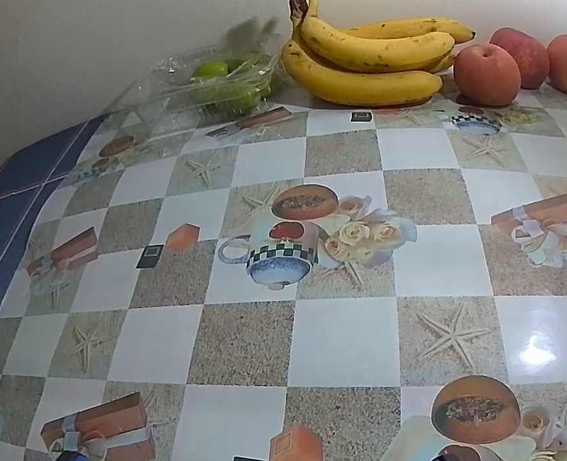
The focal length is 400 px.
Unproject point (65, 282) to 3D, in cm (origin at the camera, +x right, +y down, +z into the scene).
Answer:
(-20.4, 4.0, 33.5)

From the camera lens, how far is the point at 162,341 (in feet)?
0.87

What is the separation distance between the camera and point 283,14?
48.4 centimetres

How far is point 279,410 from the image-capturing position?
0.696 feet

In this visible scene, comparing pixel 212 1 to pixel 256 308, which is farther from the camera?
pixel 212 1

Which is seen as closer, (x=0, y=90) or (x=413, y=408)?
(x=413, y=408)

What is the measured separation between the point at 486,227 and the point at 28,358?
38.9cm

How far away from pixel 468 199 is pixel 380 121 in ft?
0.43

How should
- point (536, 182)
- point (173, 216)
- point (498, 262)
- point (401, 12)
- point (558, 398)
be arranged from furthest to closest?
point (401, 12) > point (173, 216) > point (536, 182) > point (498, 262) > point (558, 398)

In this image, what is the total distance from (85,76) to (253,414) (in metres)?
0.58

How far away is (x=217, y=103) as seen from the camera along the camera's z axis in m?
0.44

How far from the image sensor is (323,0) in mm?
456

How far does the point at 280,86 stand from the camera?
487mm

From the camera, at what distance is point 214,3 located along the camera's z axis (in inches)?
18.87

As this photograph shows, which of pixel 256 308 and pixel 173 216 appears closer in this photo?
pixel 256 308

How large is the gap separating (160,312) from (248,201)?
0.12 meters

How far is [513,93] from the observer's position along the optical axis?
358 mm

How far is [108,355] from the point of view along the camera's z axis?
0.27 meters

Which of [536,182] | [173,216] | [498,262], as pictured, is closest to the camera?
[498,262]

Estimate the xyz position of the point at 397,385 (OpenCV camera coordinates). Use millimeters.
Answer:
(66, 85, 208)

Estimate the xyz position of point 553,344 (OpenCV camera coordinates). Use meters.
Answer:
(0.171, 0.058, 0.202)

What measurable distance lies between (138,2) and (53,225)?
1.103 ft

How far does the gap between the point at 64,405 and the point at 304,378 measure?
0.600ft
